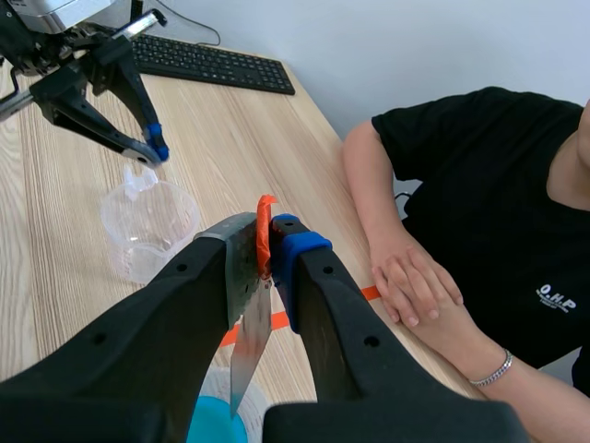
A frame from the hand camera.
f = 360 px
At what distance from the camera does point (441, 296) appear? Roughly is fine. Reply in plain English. 0.47 m from the camera.
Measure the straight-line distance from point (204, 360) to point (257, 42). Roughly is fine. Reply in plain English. I'd say 0.93 m.
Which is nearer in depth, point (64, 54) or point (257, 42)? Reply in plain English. Point (64, 54) is nearer the lens.
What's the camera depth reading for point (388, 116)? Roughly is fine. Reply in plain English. The camera is 0.68 m from point (388, 116).
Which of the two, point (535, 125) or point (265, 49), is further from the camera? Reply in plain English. Point (265, 49) is the more distant one.
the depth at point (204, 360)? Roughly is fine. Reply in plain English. About 0.10 m from the camera.
